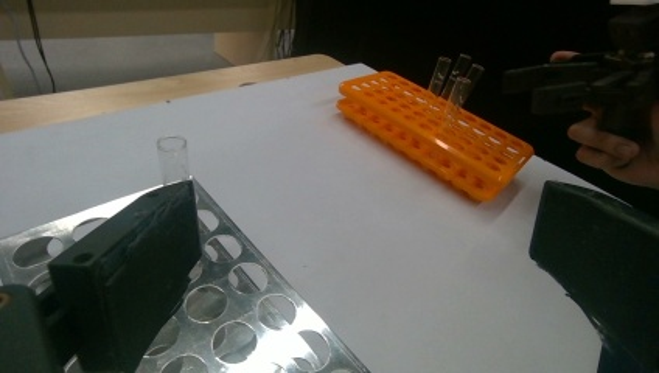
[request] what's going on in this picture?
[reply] a gripper's dark jaws are in the foreground over a white surface with two racks holding clear tubes, and a hand is visible on the right.
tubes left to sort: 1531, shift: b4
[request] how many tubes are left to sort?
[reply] 1531 tubes
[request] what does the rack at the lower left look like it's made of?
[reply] it looks like it's made of shiny metal.
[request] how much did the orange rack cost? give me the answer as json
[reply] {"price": null, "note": "can't tell from the photo"}
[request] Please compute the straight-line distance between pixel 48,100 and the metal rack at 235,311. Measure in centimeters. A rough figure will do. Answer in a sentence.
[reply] The distance separating pixel 48,100 and the metal rack at 235,311 is roughly 41 cm.
